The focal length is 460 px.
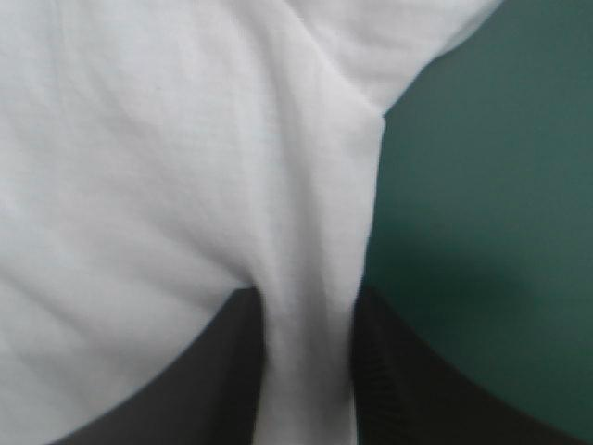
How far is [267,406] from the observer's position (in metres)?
0.123

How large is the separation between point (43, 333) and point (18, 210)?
0.033 metres

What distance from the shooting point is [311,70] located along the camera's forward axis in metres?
0.105

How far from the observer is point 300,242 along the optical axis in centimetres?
11.3

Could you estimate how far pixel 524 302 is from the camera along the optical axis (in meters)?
0.116

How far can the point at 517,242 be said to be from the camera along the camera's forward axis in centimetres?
11.5

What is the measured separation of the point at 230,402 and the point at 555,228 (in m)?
0.087

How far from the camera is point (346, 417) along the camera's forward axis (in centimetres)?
12.2

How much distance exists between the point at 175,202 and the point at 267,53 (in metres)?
0.043

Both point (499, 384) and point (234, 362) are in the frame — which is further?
point (499, 384)

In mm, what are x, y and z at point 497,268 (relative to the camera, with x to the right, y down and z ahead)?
(51, 17, 116)

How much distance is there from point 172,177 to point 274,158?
2.6cm

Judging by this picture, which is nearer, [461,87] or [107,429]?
[107,429]

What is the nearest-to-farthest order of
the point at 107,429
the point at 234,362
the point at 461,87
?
the point at 107,429
the point at 234,362
the point at 461,87

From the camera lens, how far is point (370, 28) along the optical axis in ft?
0.345

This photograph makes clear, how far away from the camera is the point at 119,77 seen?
0.364 feet

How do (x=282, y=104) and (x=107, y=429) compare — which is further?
(x=282, y=104)

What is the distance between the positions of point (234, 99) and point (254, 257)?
3.9 cm

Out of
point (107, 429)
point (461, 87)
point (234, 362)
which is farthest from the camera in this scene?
point (461, 87)

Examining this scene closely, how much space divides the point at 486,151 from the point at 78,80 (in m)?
0.101

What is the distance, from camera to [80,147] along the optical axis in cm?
11.6

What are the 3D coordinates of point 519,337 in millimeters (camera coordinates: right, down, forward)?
(57, 35, 118)

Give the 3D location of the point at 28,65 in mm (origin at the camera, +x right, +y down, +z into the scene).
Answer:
(-66, -34, 115)
